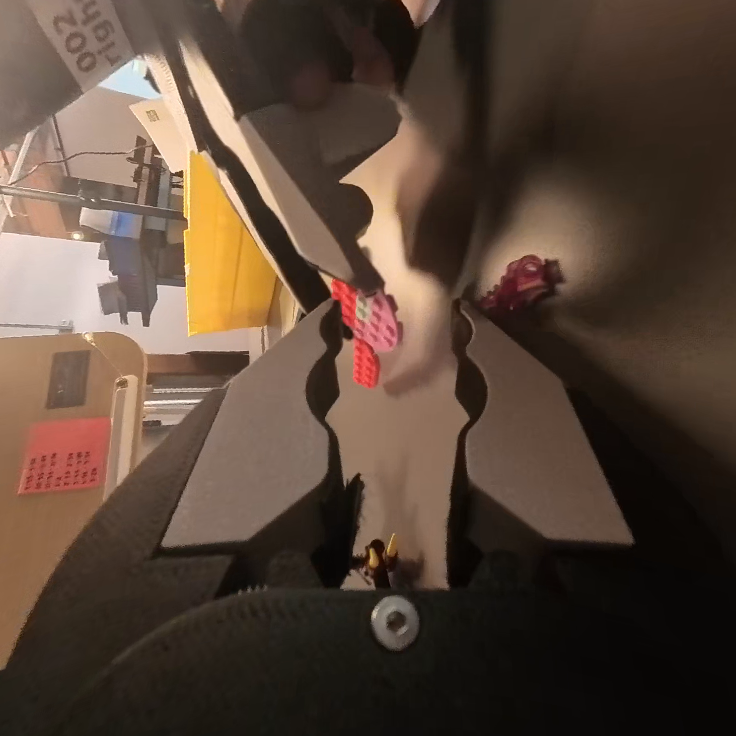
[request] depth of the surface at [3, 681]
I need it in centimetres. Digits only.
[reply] 5.4
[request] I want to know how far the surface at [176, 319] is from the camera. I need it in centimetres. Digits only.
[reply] 492.5
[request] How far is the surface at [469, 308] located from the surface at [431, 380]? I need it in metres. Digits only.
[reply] 0.054
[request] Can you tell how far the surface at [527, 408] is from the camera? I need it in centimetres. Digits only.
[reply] 8.6
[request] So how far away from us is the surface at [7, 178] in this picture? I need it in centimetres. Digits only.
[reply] 493.7
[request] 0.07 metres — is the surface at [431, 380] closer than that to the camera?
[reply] nope
